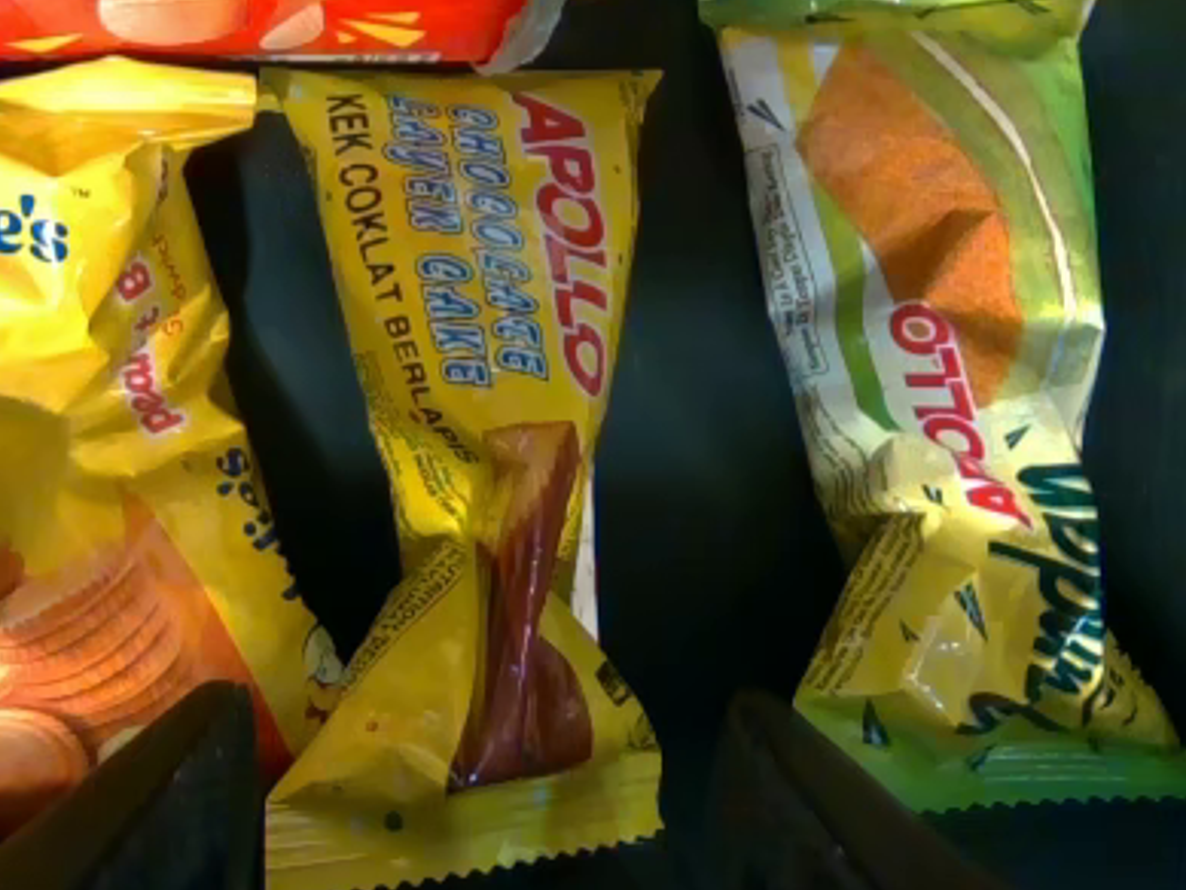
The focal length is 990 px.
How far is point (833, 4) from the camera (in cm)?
13.4
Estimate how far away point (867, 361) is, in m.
0.133
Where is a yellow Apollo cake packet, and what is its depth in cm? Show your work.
Position in the image: (477, 766)
Opposite edges: (461, 80), (461, 873)
Size in pixels = 873 - 80 = 793 px
Actual size ≈ 9.0 cm
Distance = focal length * actual size / size in pixels = 990 * 9.0 / 793 = 11.2 cm
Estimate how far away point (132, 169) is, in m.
0.102
